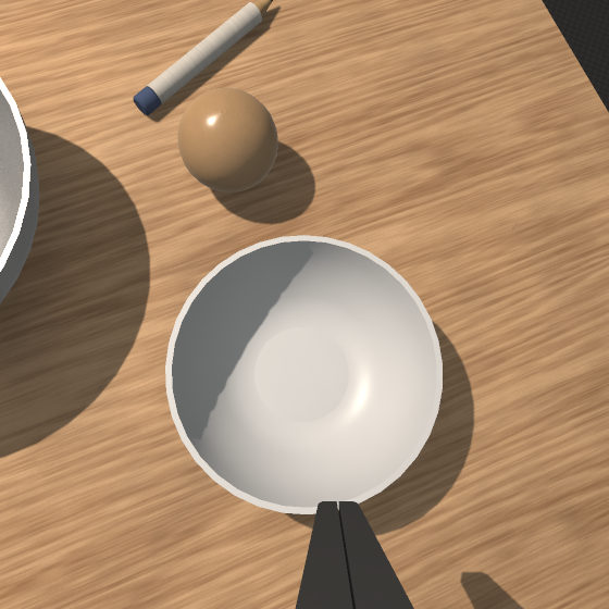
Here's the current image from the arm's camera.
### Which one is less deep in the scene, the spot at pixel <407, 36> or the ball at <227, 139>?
the ball at <227, 139>

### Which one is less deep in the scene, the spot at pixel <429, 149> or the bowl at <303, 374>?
the bowl at <303, 374>

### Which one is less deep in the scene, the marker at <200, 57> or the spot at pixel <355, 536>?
the spot at pixel <355, 536>

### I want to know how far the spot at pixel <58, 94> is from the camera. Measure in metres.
0.314 m

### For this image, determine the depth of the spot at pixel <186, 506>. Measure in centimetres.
26.2 cm

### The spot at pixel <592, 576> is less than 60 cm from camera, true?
yes

